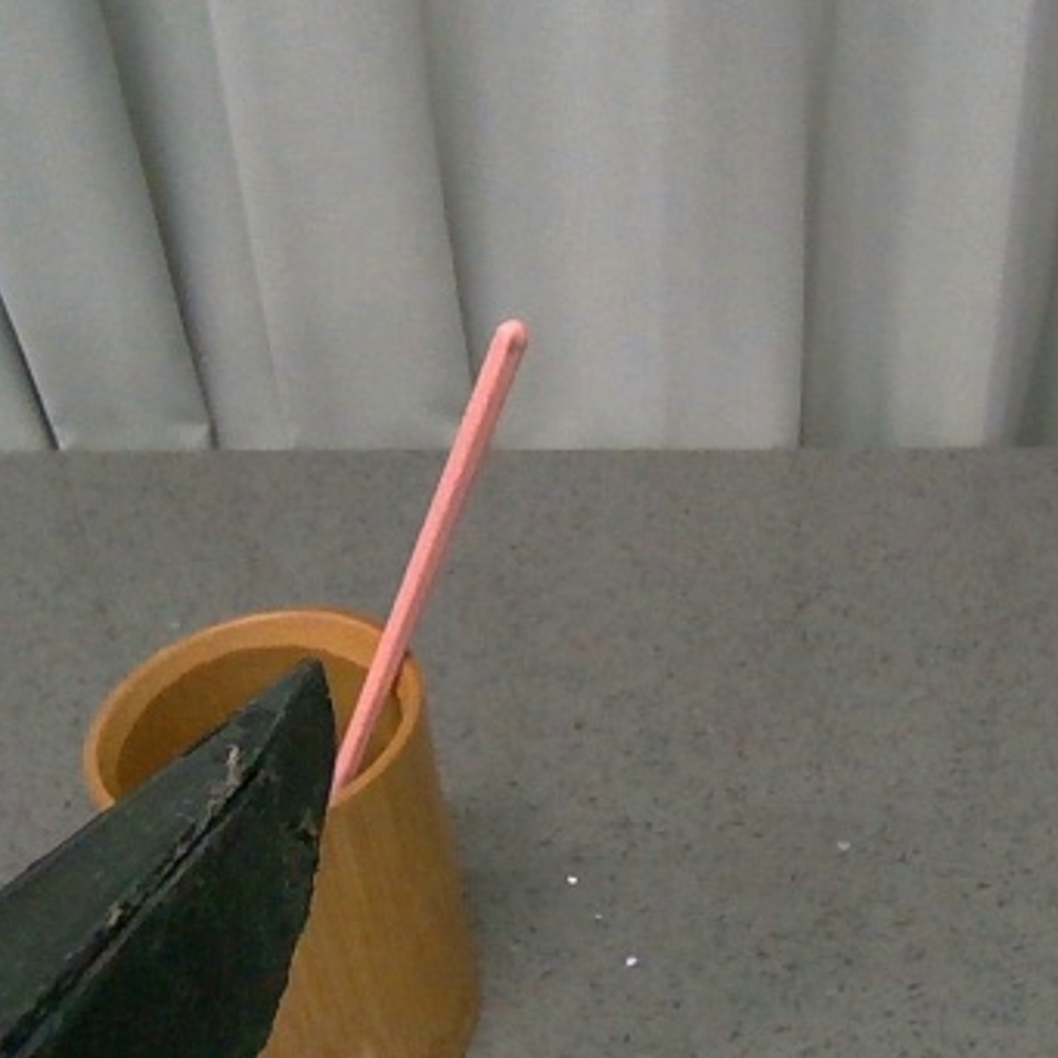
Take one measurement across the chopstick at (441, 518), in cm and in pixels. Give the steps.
Actual size: about 12.2 cm
Endpoints: (335, 799), (517, 321)
Size in the image = sqrt((517 - 335)^2 + (799 - 321)^2) = 511 px
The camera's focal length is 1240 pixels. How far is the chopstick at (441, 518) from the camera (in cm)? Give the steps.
Distance = focal length * actual size / size in the image = 1240 * 12.2 / 511 = 29.6 cm
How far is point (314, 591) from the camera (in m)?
0.55
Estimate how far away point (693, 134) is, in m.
0.57
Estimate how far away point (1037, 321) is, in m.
0.67
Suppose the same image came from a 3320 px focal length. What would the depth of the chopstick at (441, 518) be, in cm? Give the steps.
Distance = focal length * actual size / size in the image = 3320 * 12.2 / 511 = 79.3 cm
